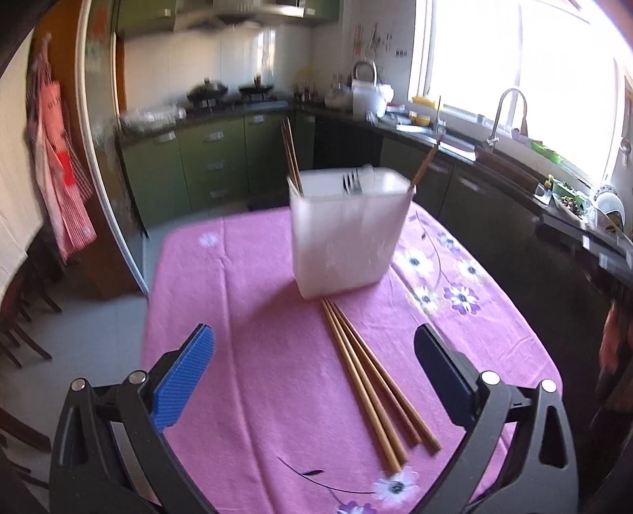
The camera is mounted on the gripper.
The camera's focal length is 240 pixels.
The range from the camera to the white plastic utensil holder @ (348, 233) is 27.2 centimeters.
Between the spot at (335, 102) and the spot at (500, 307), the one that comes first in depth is the spot at (500, 307).
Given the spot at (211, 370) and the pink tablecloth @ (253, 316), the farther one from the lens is the pink tablecloth @ (253, 316).
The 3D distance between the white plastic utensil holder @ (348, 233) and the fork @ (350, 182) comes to 7.2 centimeters.
